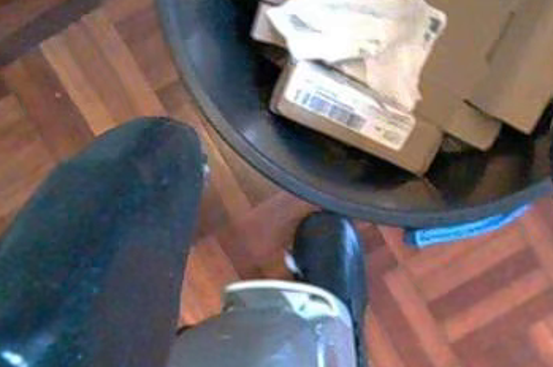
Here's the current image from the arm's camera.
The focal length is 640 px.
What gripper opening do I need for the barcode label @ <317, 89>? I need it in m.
0.033 metres.

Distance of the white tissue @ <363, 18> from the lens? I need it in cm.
46.7 centimetres.

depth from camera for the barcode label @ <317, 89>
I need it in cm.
47.3 centimetres.

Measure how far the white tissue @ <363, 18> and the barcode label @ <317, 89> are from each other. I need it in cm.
6.2 centimetres.

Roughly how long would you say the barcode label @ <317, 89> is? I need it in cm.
9.8 centimetres.

